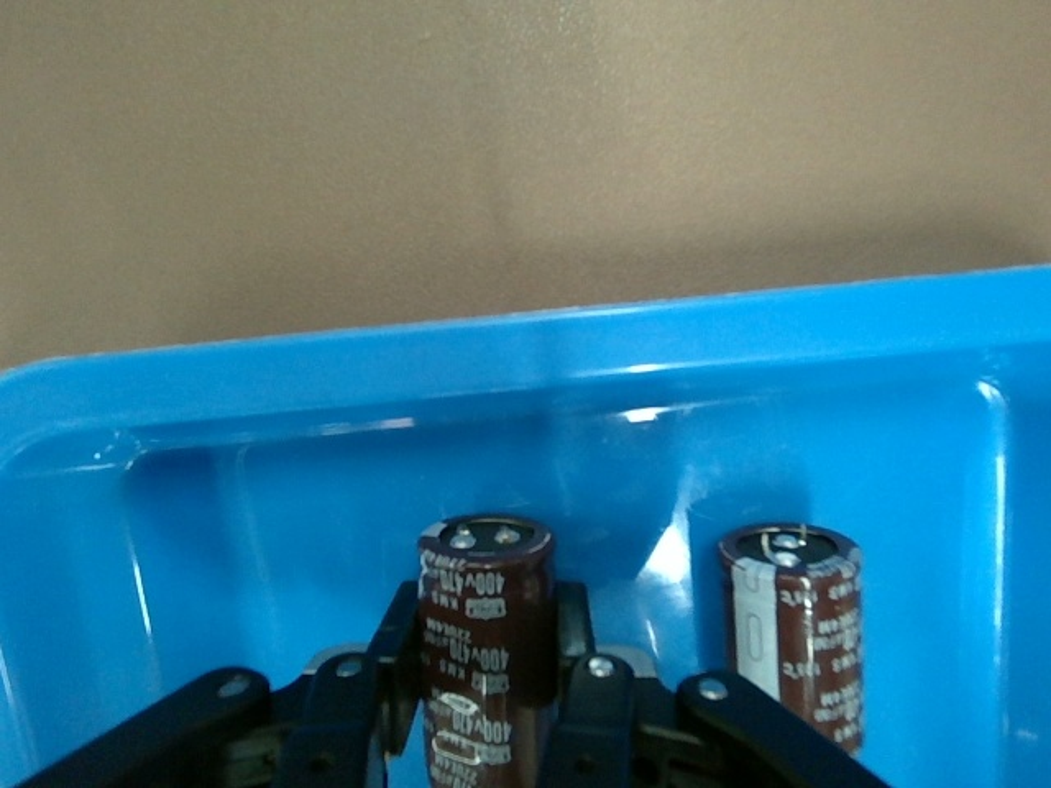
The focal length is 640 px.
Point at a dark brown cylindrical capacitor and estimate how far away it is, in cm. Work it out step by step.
Pixel: (793, 575)
Opposite edges: (730, 640), (861, 637)
Size in the image = √((861 - 730)² + (640 - 637)²) = 131 px
True size ≈ 2.6 cm
Distance from the camera = focal length × true size / size in the image = 640 × 2.6 / 131 = 12.7 cm
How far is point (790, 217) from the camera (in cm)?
14.7
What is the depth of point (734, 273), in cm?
14.9
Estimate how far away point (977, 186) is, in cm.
14.6
